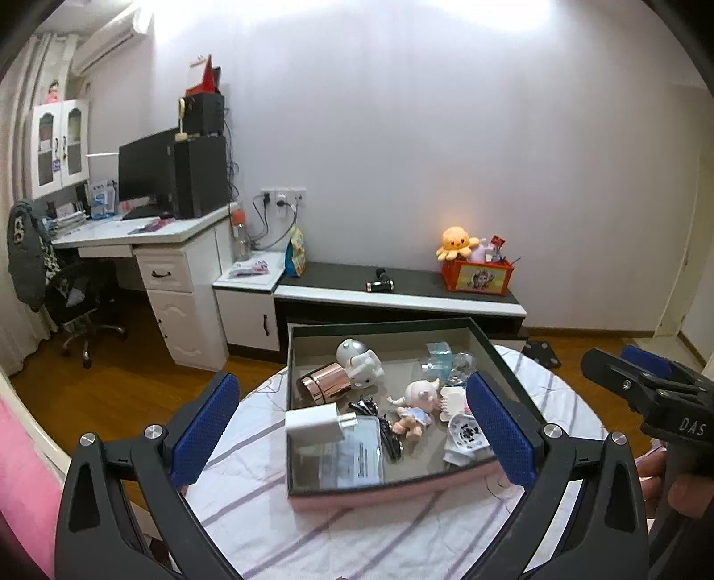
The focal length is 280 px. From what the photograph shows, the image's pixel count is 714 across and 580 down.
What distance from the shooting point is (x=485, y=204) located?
1253 millimetres

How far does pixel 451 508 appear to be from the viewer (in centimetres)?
20.3

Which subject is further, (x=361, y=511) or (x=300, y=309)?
(x=300, y=309)

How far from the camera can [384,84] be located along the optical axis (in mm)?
1018

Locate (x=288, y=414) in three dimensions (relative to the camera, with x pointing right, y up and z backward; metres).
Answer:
(-0.058, -0.114, -0.238)

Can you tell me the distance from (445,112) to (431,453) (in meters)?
1.36

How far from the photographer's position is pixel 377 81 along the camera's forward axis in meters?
1.01

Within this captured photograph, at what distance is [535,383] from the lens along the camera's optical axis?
13.67 inches

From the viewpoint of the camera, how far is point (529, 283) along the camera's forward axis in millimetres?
1434

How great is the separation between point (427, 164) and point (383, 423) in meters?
1.24

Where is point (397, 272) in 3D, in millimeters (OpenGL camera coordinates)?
(244, 106, -1400)

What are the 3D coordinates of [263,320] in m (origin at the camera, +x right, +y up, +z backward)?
(-0.403, -0.125, -1.228)

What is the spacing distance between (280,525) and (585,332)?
7.713 feet

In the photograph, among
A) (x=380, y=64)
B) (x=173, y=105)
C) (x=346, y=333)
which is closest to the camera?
(x=346, y=333)

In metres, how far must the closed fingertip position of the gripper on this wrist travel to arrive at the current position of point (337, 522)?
0.19

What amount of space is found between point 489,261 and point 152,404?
5.860ft

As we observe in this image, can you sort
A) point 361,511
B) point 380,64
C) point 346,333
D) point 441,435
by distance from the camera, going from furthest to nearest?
point 380,64 > point 346,333 > point 441,435 > point 361,511

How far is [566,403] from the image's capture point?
11.96 inches

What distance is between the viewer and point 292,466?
0.21 m

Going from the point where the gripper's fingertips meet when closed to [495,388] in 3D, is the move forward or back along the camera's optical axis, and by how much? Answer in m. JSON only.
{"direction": "back", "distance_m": 0.040}

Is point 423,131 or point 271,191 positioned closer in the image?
point 423,131

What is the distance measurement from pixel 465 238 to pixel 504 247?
0.36 meters

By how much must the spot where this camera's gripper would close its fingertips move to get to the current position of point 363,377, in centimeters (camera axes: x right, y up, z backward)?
(1.7, -7.0, -20.4)

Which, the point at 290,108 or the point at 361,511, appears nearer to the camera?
the point at 361,511

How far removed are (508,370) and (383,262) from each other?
1.18m

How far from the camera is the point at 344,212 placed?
134.4cm

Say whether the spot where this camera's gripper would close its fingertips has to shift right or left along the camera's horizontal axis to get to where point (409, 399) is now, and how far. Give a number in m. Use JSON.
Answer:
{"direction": "right", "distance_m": 0.069}
